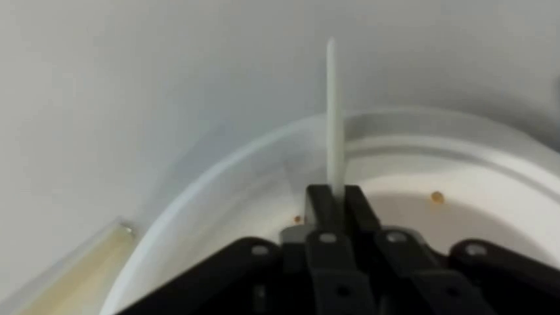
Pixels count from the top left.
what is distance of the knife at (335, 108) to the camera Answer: about 17.4 centimetres
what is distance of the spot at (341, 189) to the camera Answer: about 16.8 centimetres
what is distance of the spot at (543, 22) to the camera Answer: about 21.8 centimetres
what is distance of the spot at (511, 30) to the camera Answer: about 21.4 centimetres
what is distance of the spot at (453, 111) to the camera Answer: about 20.1 centimetres
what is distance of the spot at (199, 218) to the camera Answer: about 16.4 centimetres
